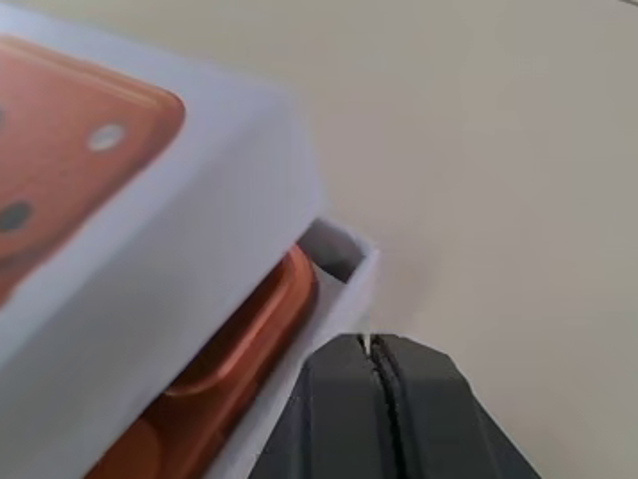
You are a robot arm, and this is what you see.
Input: Which sits in front relative to the camera, the surface at (97, 395) or the surface at (258, 276)?
Output: The surface at (97, 395)
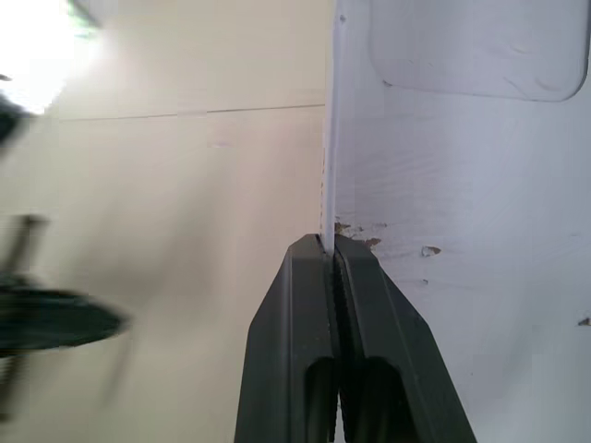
Input: Which sits in front relative to the camera, the surface at (442, 244) or the surface at (526, 77)?
Output: The surface at (442, 244)
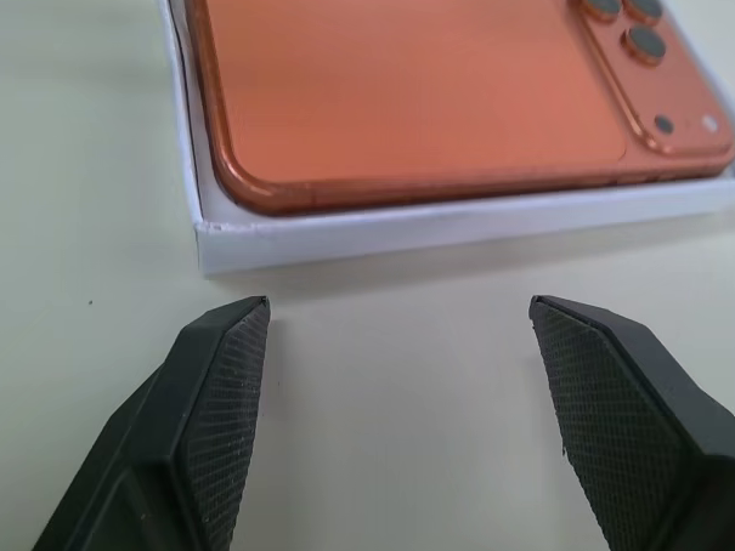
Input: Which sits in front relative to the camera, the surface at (608, 506) or the surface at (504, 182)?
Output: The surface at (608, 506)
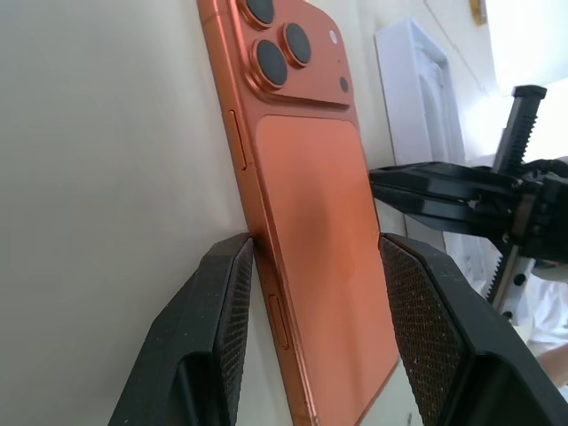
Input: Which sits in front relative to the camera, the surface at (511, 185) or the surface at (103, 293)?
Output: The surface at (103, 293)
